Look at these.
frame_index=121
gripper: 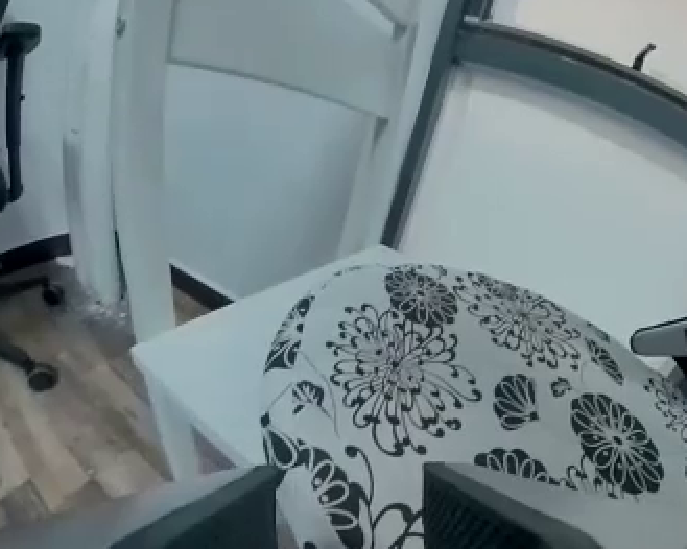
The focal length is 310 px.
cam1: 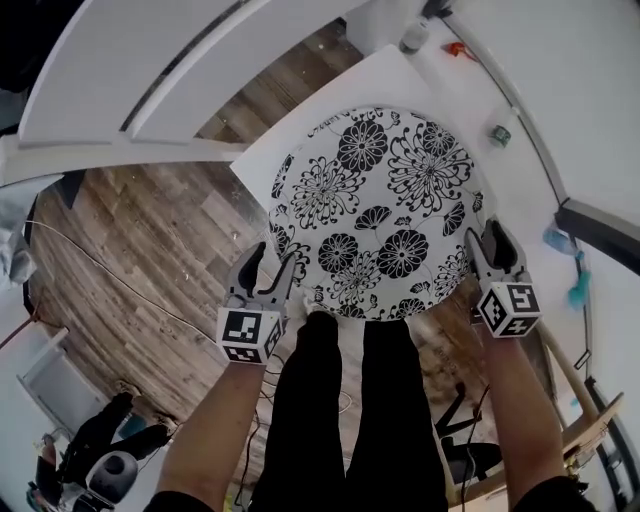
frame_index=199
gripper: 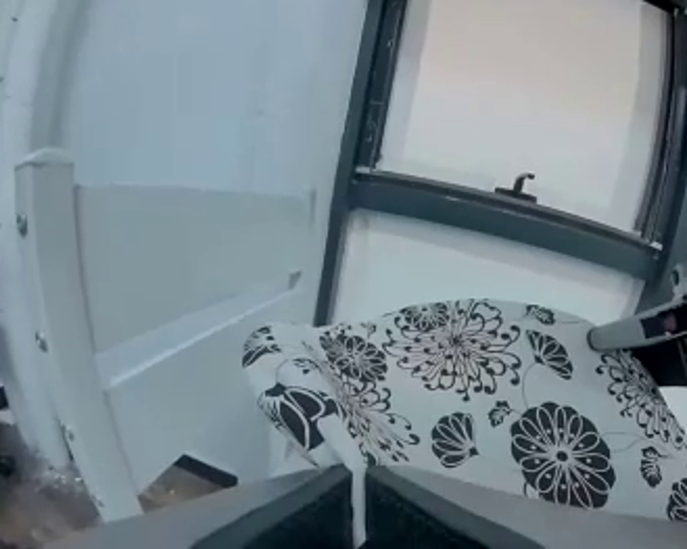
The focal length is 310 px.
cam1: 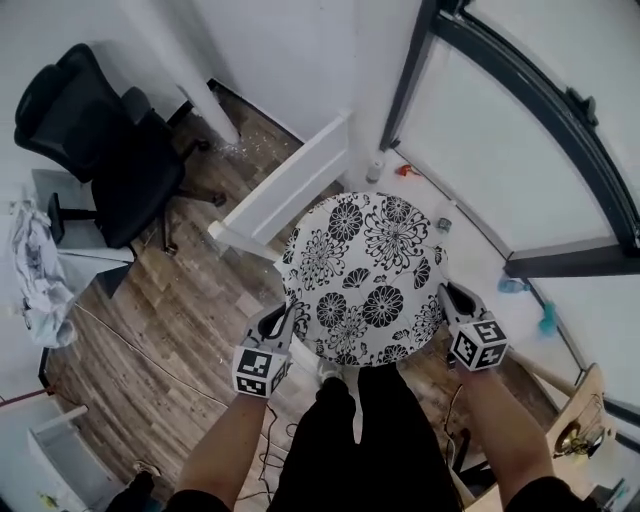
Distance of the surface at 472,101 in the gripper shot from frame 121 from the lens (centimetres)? Roughly 72.5 cm.
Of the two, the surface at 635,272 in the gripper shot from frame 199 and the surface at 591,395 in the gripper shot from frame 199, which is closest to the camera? That would be the surface at 591,395 in the gripper shot from frame 199.
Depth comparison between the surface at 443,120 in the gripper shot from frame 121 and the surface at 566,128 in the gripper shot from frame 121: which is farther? The surface at 443,120 in the gripper shot from frame 121 is further away.
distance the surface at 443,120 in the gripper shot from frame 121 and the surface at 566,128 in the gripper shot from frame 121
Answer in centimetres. Estimated: 30.5 cm.
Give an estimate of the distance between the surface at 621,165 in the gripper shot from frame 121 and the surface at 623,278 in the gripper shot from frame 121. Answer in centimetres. 27.9 cm
